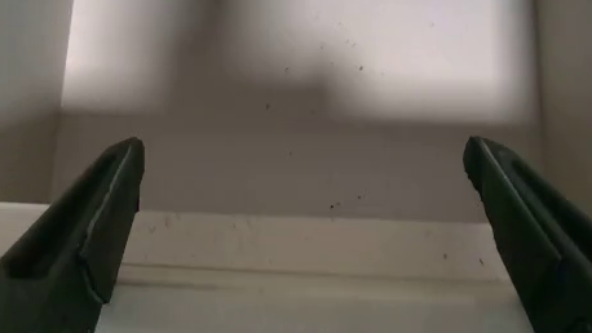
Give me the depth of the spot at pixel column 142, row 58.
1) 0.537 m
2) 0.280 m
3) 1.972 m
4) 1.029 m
2) 0.280 m
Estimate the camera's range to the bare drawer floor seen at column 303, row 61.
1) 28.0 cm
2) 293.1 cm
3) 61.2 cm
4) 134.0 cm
1) 28.0 cm
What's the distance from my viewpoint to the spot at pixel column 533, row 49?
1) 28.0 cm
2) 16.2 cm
1) 28.0 cm
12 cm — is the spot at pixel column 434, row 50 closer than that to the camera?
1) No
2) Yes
1) No
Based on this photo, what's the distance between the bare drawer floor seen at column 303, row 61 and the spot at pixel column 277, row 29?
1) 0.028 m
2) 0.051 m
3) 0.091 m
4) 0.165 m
1) 0.028 m
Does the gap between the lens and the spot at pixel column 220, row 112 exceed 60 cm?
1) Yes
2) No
2) No
